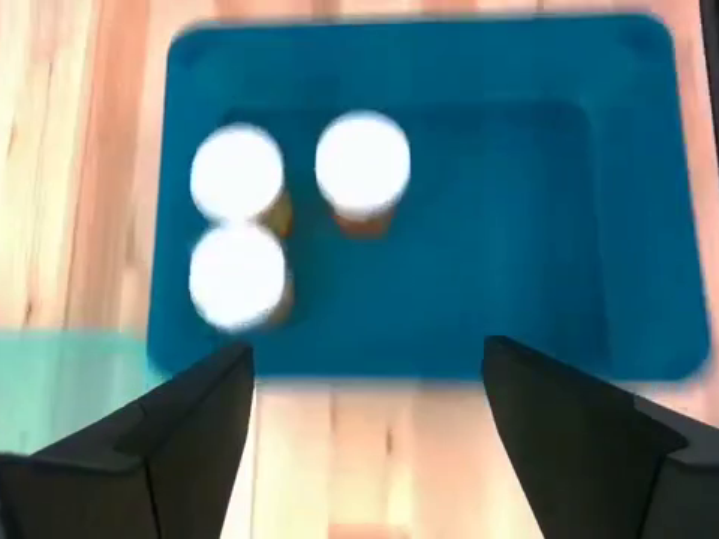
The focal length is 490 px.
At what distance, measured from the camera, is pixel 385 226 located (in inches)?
11.35

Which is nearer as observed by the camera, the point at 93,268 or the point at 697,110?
the point at 93,268

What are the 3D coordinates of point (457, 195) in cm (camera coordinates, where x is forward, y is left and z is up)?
(30.8, -6.0, 4.6)

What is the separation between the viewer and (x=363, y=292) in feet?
0.96

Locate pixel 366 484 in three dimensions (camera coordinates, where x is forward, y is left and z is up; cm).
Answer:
(27.2, -0.3, -12.1)

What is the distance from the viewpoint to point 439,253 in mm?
300

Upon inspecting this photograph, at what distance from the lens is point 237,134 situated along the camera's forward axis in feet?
0.78

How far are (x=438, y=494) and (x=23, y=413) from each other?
250mm

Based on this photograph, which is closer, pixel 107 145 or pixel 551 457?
pixel 551 457

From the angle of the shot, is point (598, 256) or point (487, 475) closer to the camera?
point (487, 475)

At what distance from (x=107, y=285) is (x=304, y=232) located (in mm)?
128

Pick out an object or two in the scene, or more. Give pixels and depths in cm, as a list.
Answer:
- dark teal bin [556,196]: 30.9 cm

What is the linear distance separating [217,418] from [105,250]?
0.26 metres

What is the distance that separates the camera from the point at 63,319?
0.29 meters

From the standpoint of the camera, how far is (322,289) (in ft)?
0.96

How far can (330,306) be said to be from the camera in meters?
0.29

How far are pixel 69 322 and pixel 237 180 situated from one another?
151 millimetres

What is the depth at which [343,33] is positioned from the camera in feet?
0.86
